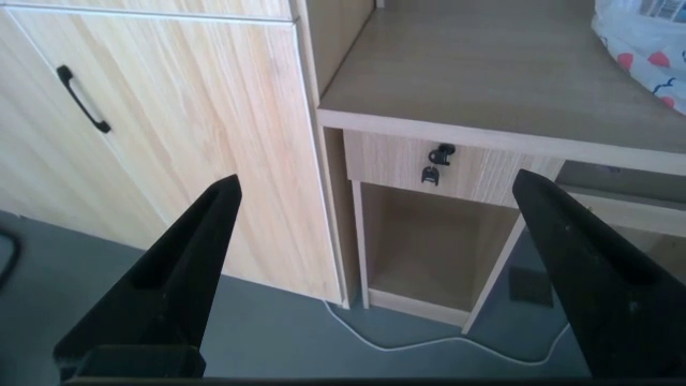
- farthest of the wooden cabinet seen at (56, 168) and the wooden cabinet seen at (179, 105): wooden cabinet seen at (56, 168)
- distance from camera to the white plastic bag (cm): 44
